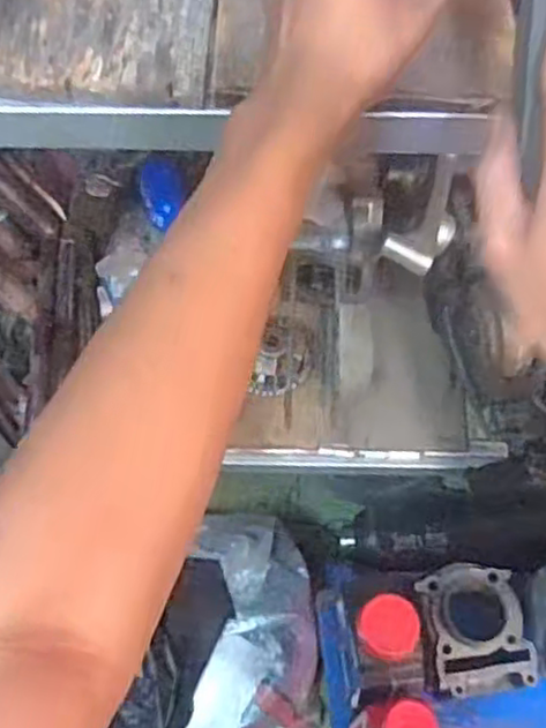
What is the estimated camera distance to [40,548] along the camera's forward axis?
294mm

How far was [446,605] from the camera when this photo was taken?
0.818 m

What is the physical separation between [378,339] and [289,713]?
25.00 inches

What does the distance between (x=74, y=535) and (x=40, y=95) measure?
0.799 feet

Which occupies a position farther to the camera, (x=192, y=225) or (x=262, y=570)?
(x=262, y=570)

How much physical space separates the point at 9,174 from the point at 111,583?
83.8 centimetres

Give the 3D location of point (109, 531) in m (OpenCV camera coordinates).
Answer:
(-0.063, 0.064, 0.306)

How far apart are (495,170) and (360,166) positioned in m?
0.594

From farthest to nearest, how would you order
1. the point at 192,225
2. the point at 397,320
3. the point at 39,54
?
the point at 397,320, the point at 39,54, the point at 192,225

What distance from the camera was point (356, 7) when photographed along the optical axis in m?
0.353

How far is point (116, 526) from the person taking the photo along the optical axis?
0.307 meters

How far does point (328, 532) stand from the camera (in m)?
1.362

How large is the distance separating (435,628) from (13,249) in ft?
2.206

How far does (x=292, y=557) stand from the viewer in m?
1.203

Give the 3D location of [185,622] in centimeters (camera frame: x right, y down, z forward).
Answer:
(-12.5, 36.5, 114.1)

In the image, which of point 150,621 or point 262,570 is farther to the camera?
point 262,570

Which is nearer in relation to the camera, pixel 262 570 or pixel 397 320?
pixel 397 320

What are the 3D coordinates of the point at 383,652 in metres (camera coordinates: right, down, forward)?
(0.094, 0.245, 0.685)

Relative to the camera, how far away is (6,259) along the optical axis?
979 millimetres

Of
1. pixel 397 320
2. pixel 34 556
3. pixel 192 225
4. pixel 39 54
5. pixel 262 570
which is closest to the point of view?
pixel 34 556

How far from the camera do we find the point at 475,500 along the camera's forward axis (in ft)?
4.162

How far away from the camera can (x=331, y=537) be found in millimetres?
1358

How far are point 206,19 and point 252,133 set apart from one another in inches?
4.56
